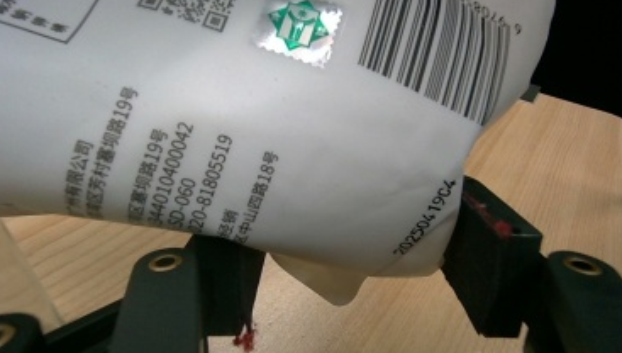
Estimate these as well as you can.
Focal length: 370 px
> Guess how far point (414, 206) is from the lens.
6.6 cm.
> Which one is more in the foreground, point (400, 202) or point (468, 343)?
Point (400, 202).
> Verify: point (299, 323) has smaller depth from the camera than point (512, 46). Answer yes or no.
No.
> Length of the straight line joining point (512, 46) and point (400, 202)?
3.6 cm.
